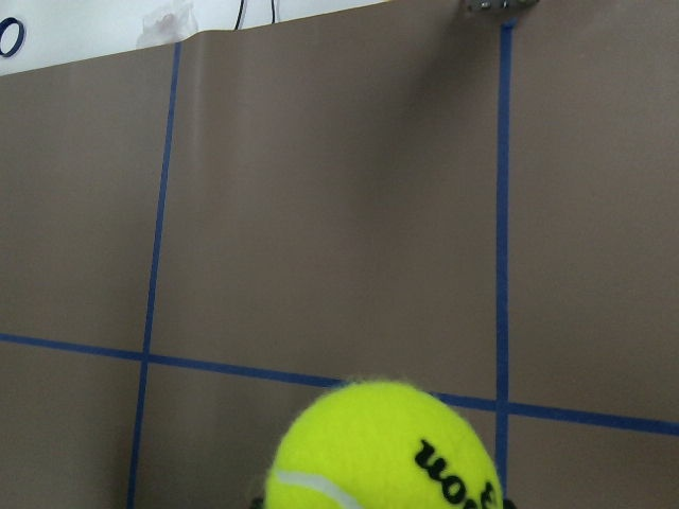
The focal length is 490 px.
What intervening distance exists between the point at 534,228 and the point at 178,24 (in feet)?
1.78

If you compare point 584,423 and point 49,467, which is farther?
point 49,467

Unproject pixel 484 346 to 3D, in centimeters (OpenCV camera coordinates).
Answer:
(12.8, 8.3, 43.1)

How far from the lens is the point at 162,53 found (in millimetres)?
627

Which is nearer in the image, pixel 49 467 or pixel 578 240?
pixel 578 240

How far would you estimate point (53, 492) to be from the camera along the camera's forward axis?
607 mm

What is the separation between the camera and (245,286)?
535 mm

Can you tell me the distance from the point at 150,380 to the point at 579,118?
0.53 meters

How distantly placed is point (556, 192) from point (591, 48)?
0.13 meters

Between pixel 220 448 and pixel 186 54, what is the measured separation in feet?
1.54

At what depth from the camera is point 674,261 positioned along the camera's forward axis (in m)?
0.38

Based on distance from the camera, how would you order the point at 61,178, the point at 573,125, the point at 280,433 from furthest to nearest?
the point at 61,178 > the point at 280,433 > the point at 573,125

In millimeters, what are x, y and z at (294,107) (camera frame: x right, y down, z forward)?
(-50, -160, 540)

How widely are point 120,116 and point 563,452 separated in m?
0.63

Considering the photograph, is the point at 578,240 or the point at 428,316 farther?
the point at 428,316

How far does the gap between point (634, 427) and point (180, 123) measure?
1.847 ft

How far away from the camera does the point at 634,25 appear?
416 millimetres

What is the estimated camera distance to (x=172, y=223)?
23.11 inches

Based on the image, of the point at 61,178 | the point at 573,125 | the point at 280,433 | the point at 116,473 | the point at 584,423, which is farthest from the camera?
the point at 61,178

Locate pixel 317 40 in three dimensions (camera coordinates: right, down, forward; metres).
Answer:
(-0.024, -0.233, 0.538)

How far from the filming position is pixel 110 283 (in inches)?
24.16

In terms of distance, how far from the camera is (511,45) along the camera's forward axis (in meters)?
0.46

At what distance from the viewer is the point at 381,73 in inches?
19.81
